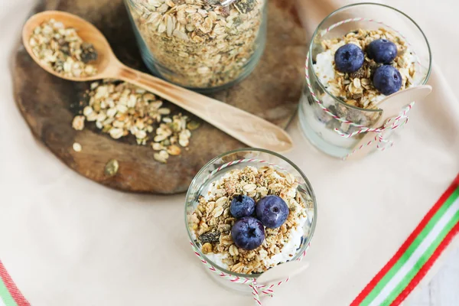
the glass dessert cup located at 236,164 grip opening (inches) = 2.8
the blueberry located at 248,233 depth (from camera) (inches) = 15.1
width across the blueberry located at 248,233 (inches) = 0.7
